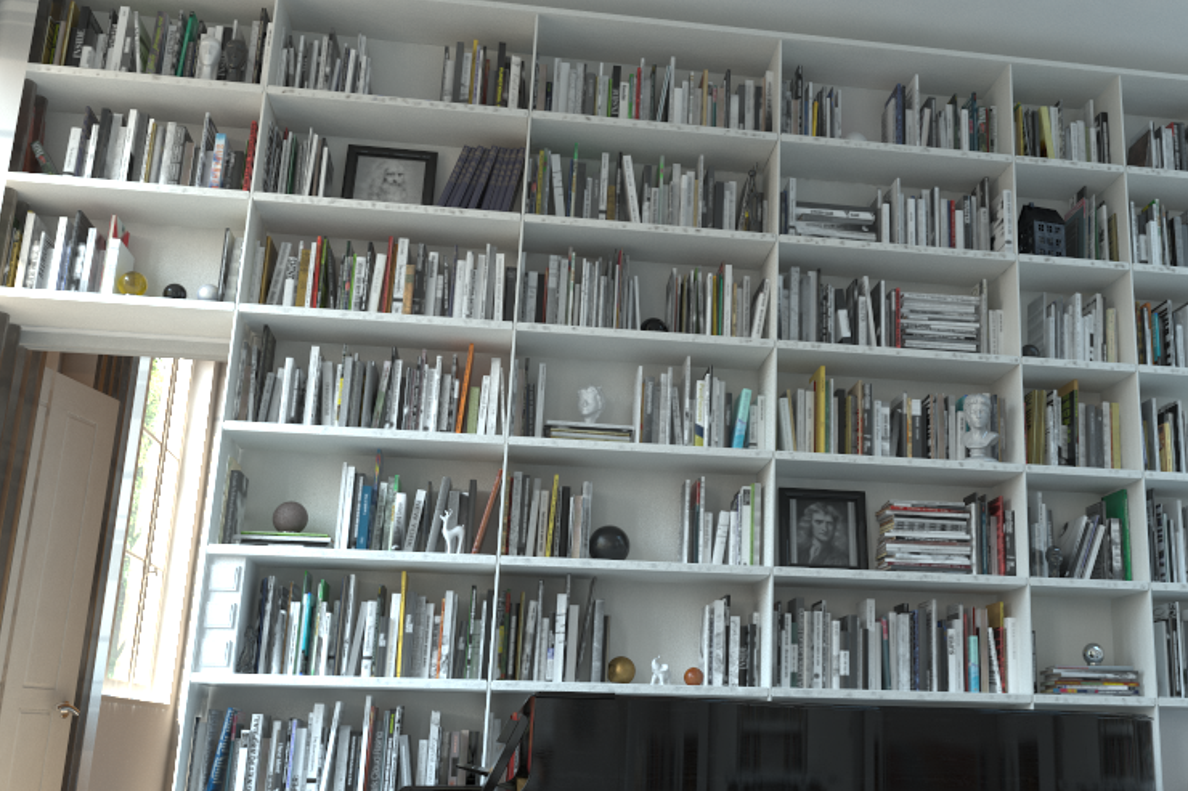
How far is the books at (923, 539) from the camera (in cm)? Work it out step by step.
Endpoints: (877, 539), (969, 541)
Actual size ≈ 30.7 cm
Size in the image = sqrt((969 - 877)^2 + (541 - 539)^2) = 92 px
Focal length ≈ 1420 px
Depth = focal length * actual size / size in the image = 1420 * 30.7 / 92 = 473.8 cm
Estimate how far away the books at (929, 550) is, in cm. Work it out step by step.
Endpoints: (876, 549), (969, 553)
Actual size ≈ 31.2 cm
Size in the image = sqrt((969 - 876)^2 + (553 - 549)^2) = 93 px
Depth = focal length * actual size / size in the image = 1420 * 31.2 / 93 = 476.4 cm
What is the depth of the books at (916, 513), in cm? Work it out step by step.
Endpoints: (876, 511), (967, 508)
Actual size ≈ 30.6 cm
Size in the image = sqrt((967 - 876)^2 + (511 - 508)^2) = 91 px
Depth = focal length * actual size / size in the image = 1420 * 30.6 / 91 = 477.5 cm
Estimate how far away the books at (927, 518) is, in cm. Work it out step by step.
Endpoints: (876, 518), (967, 520)
Actual size ≈ 30.6 cm
Size in the image = sqrt((967 - 876)^2 + (520 - 518)^2) = 91 px
Depth = focal length * actual size / size in the image = 1420 * 30.6 / 91 = 477.5 cm
